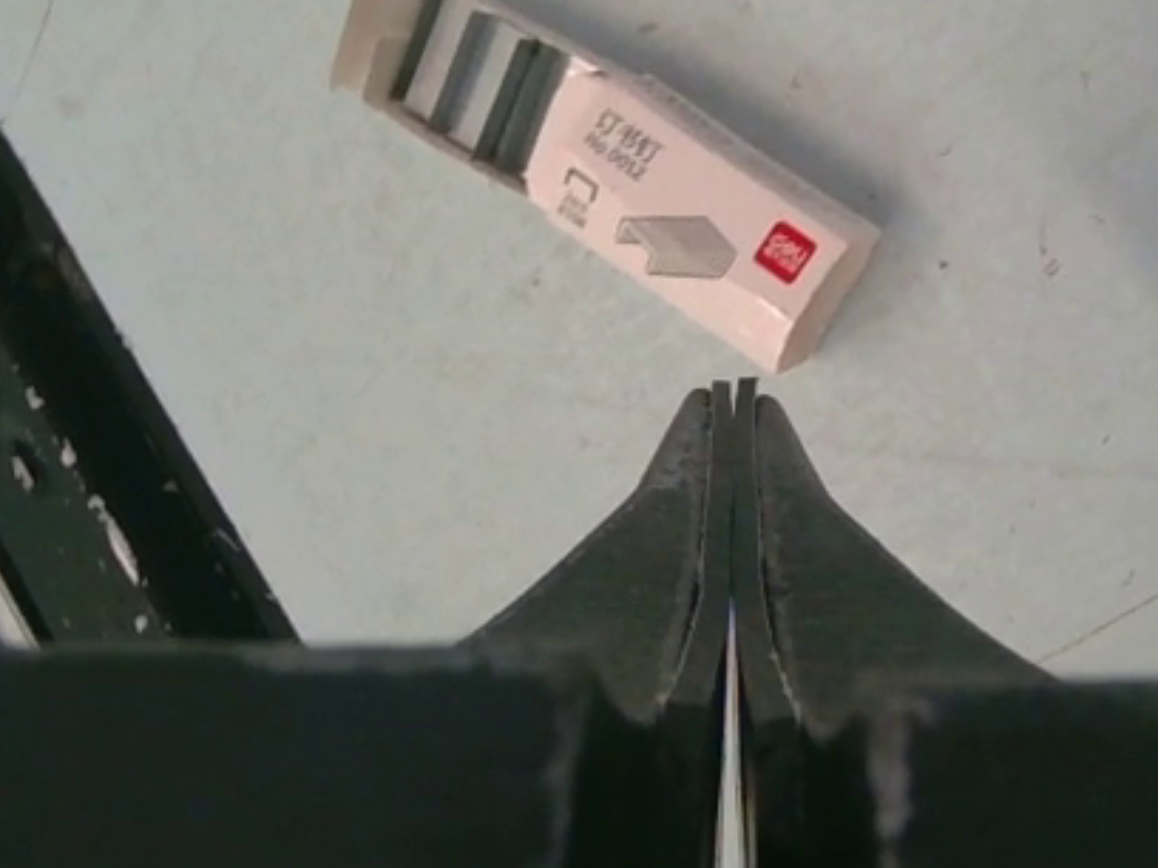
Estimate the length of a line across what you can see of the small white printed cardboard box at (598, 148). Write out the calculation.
Real size ≈ 3.0 cm
Edges: (553, 217), (645, 78)
Size in pixels = √((645 − 553)² + (217 − 78)²) = 167 px
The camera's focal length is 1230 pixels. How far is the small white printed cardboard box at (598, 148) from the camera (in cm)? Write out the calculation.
Depth = focal length × real size ÷ size in pixels = 1230 × 3.0 ÷ 167 = 22.1 cm
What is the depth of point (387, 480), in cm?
26.9
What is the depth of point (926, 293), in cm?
21.6
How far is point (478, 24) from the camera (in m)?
0.24
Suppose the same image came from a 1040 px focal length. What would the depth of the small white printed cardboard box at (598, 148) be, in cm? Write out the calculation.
Depth = focal length × real size ÷ size in pixels = 1040 × 3.0 ÷ 167 = 18.7 cm
